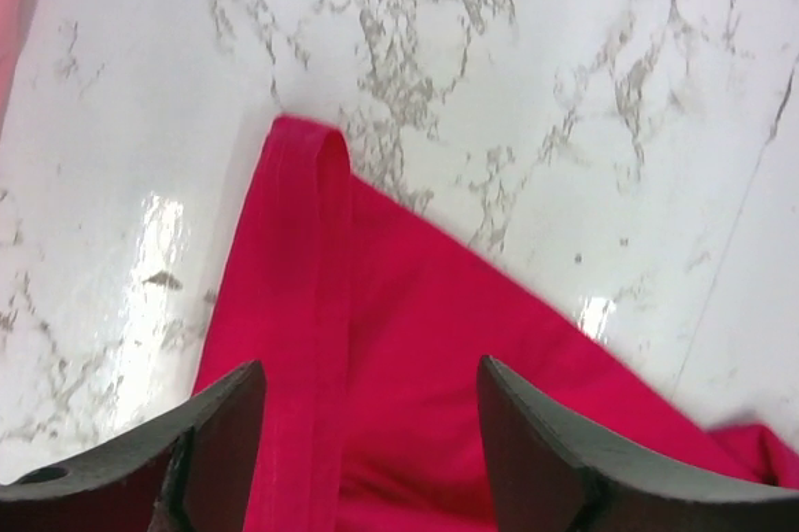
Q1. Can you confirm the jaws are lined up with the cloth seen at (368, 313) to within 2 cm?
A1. no

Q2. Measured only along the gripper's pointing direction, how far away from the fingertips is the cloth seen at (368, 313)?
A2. 5.7 cm

